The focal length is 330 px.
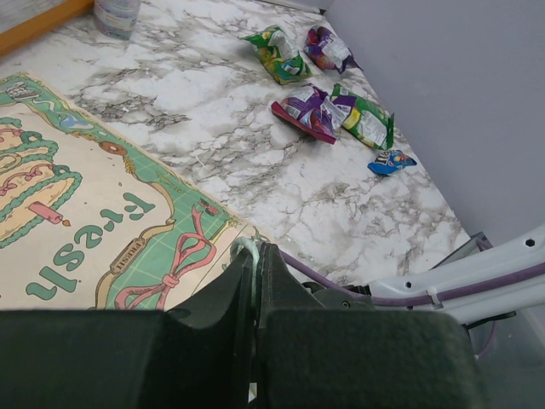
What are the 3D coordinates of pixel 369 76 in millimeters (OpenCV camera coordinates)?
(254, -360, 902)

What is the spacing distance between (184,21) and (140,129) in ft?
0.910

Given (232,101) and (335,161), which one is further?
(335,161)

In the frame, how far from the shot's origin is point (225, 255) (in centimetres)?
22.3

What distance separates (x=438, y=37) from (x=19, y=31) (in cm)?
79.0

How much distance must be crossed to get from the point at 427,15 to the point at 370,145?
351mm

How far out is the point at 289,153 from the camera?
0.577m

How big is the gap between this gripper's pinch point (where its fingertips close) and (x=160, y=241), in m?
0.084

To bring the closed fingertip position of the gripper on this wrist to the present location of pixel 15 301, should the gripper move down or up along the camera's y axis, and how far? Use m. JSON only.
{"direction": "down", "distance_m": 0.029}

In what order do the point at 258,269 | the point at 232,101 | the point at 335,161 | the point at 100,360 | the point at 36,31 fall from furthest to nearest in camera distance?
the point at 335,161 > the point at 232,101 > the point at 36,31 > the point at 258,269 > the point at 100,360

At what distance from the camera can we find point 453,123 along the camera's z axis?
771mm

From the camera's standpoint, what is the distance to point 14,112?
0.234 meters

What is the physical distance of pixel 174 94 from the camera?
1.656 ft

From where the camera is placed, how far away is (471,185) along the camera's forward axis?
2.536 feet

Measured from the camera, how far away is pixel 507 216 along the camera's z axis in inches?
28.89

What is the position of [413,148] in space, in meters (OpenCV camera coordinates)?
(0.353, -0.155, 0.853)

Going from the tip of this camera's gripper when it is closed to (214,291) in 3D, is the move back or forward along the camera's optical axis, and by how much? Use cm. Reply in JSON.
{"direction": "back", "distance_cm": 6.0}

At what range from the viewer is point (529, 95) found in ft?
2.163

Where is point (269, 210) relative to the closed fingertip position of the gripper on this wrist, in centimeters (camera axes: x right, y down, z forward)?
(-0.2, -1.6, 34.6)

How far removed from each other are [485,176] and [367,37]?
1.537ft

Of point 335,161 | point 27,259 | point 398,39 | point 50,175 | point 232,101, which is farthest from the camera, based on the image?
point 398,39

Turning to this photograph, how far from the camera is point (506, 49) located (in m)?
0.670

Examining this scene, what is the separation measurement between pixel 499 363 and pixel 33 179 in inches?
29.28

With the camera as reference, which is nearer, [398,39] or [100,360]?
[100,360]

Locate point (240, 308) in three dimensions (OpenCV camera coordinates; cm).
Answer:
(-0.8, 2.4, 8.0)

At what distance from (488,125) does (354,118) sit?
30.0 centimetres

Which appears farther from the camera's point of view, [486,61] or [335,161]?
[486,61]
